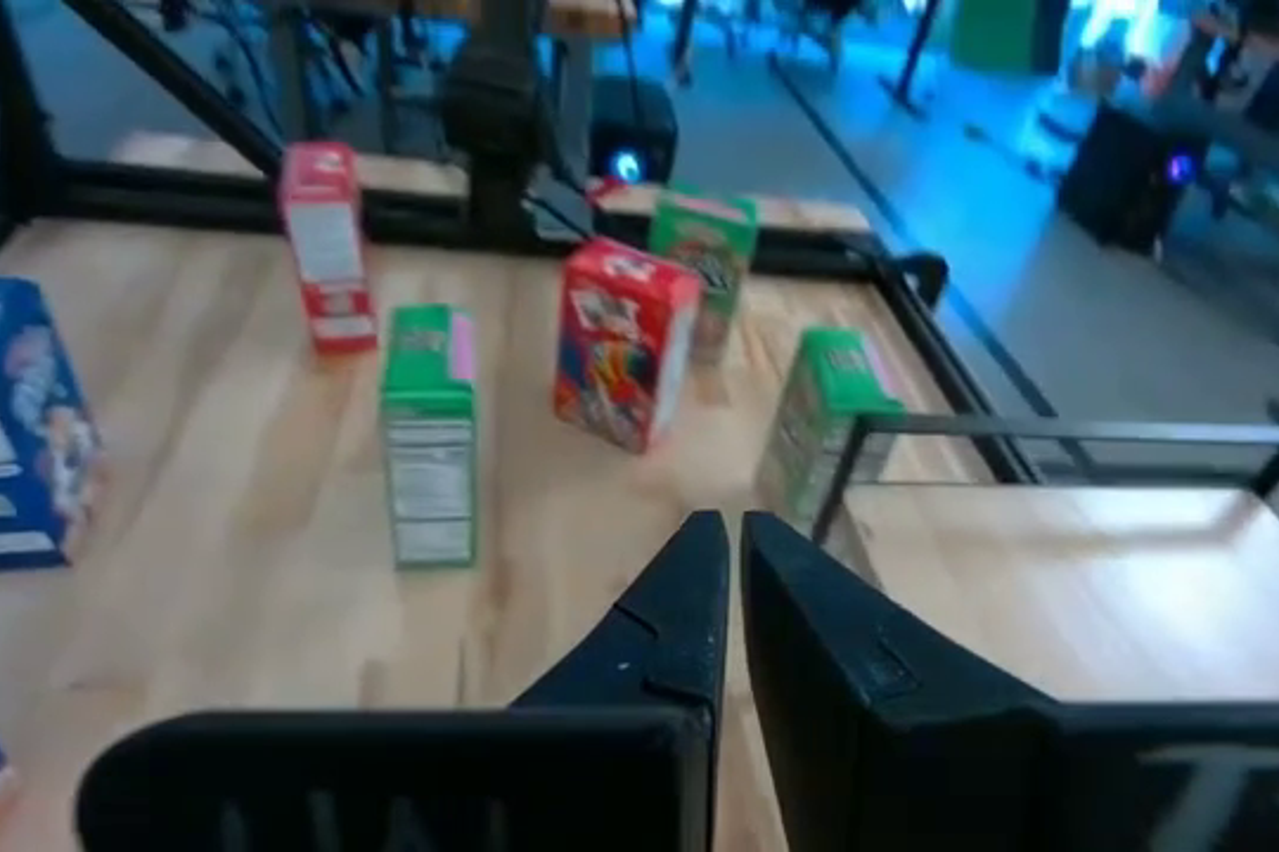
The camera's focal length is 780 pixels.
Between the green cereal box at (429, 429) and the image centre, which has the larger pixel x-coordinate, the object or the centre?
A: the object B: the centre
B
Suppose the image is mirrored so that its left and right trade places. Is the blue cereal box at (8, 434) then on the left or right side?
A: right B: left
A
